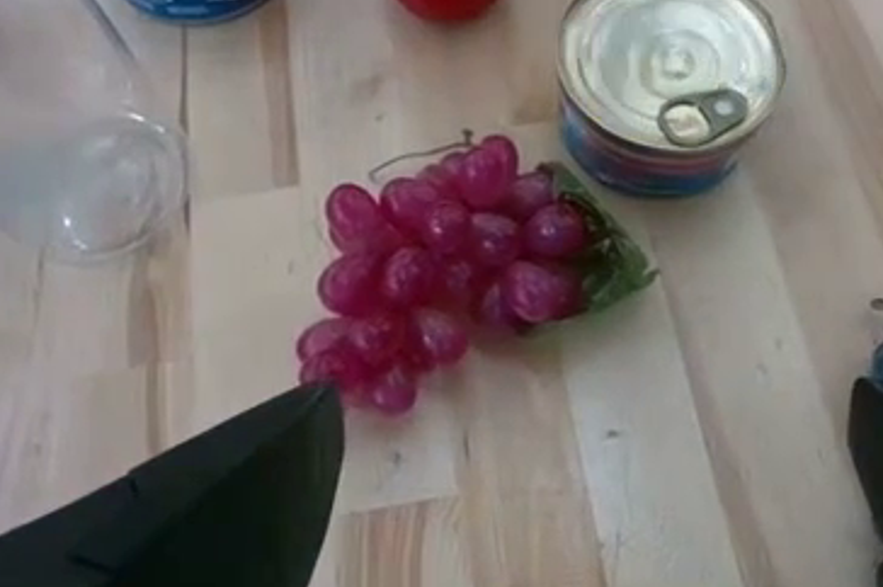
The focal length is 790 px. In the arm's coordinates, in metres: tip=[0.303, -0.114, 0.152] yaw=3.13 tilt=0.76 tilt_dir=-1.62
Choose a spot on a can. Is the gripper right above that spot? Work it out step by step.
Can: pixel (673, 52)
Where the gripper would land: (548, 525)
Offset right in the picture ≈ 0.046 m
Offset up in the picture ≈ 0.164 m
Picture right, in the arm's axes = (cos(yaw), sin(yaw)) = (cos(3.13), sin(3.13)) = (-1.000, 0.012)
Picture up, in the arm's axes = (-sin(yaw), cos(yaw)) = (-0.012, -1.000)
Move = offset right · picture right + offset up · picture up = 0.046 · (-1.000, 0.012) + 0.164 · (-0.012, -1.000) = (-0.048, -0.163) m
Goal = tip + move = (0.303, -0.114) + (-0.048, -0.163) = (0.255, -0.277) m
Distance to move = √((-0.048)² + (-0.163)²) = 0.170 m
Lined up (within 0.02 m)? 0.170 ≥ 0.02, so no
